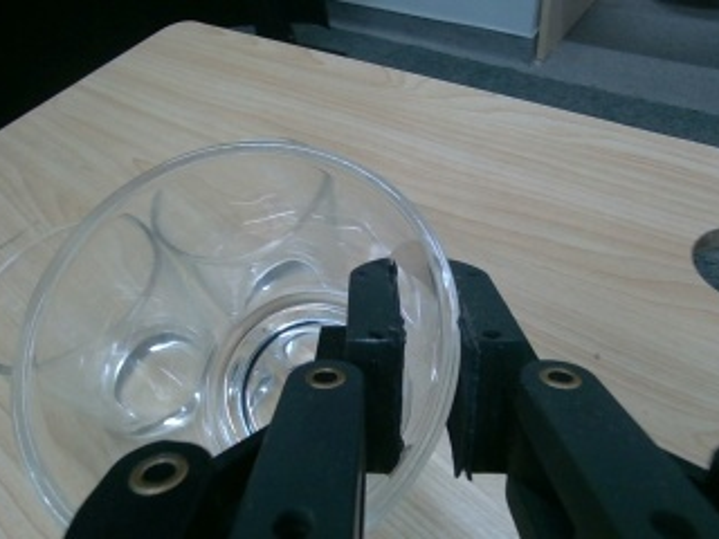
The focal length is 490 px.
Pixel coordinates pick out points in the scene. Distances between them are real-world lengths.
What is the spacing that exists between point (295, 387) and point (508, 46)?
5.159ft

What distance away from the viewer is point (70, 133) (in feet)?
1.359

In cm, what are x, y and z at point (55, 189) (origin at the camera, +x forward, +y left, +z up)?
(36.8, 22.6, 6.0)

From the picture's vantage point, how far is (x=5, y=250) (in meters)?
0.335

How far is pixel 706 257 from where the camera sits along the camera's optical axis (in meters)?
0.243

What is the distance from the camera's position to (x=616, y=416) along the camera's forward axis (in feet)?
0.203

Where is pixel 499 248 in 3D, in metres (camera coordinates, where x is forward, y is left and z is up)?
(0.267, -0.077, 0.012)

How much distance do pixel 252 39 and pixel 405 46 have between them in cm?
123.5

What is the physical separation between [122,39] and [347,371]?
4.954ft

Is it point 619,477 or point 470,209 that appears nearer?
point 619,477

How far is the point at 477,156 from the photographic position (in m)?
0.316

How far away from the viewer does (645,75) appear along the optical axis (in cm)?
128.1

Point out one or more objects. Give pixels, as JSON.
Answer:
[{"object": "clear glass cup", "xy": [237, 346]}]

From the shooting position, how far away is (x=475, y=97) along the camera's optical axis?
13.99 inches

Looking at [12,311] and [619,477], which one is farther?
[12,311]

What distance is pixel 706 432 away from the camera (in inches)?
7.54

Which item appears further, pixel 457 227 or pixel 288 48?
pixel 288 48

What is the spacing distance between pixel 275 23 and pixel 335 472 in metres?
1.622
